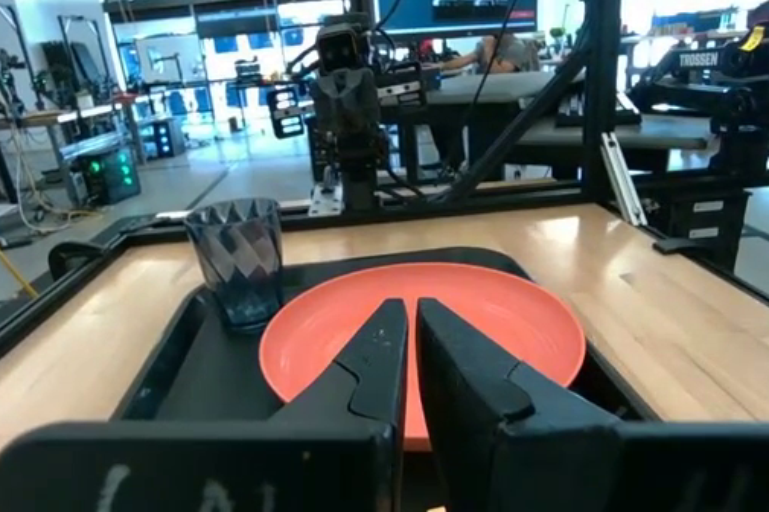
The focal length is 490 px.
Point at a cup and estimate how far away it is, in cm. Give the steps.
Location: (233, 227)
Endpoints: (201, 268), (280, 263)
Apparent size = √((280 - 201)² + (268 - 263)²) = 79 px
Real size ≈ 7.6 cm
Distance = focal length × real size / apparent size = 490 × 7.6 / 79 = 47.1 cm
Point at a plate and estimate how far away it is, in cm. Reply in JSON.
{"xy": [518, 313], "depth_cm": 43.4}
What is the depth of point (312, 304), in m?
0.46
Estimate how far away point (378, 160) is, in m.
0.75
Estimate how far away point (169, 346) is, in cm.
45.0
